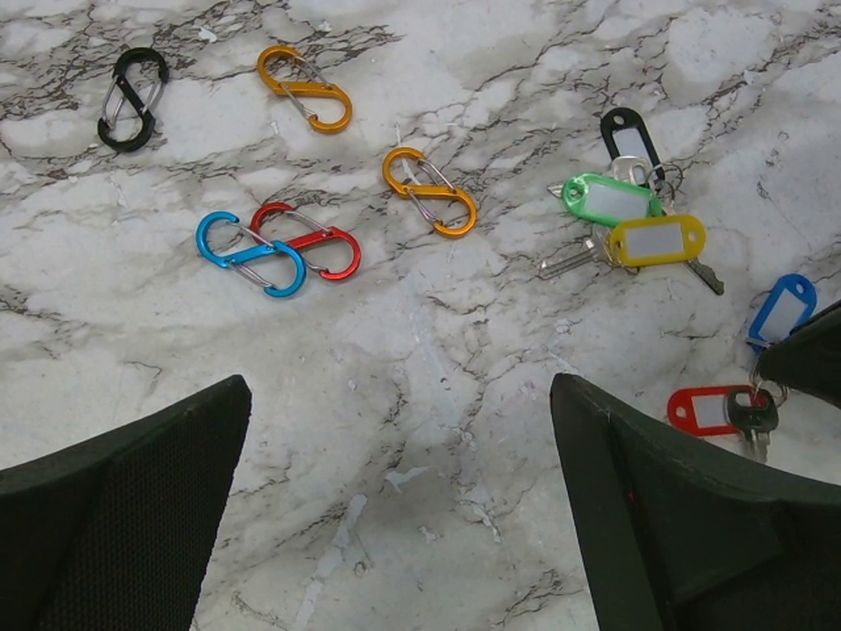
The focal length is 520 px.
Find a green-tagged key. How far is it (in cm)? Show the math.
Position in the image: (602, 200)
Edge pixels: (562, 188), (658, 216)
Apparent span = √((658 − 562)² + (216 − 188)²) = 100 px
Actual span ≈ 4.8 cm
Depth = focal length × actual span ÷ apparent span = 520 × 4.8 ÷ 100 = 25.0 cm
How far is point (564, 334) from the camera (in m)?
0.236
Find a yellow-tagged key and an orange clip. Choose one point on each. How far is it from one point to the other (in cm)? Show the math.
Yellow-tagged key: pixel (655, 239), depth ≈ 24.3 cm
Orange clip: pixel (319, 88), depth ≈ 23.9 cm
Gap across the image ≈ 17.2 cm
Depth gap = 24.3 − 23.9 = 0.4 cm
Total distance = √(gap across the image² + depth gap²) = √(17.2² + 0.4²) = 17.2 cm
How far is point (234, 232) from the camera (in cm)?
22.6
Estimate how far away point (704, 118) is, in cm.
26.6
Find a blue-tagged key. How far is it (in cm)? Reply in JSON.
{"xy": [790, 305], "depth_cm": 25.0}
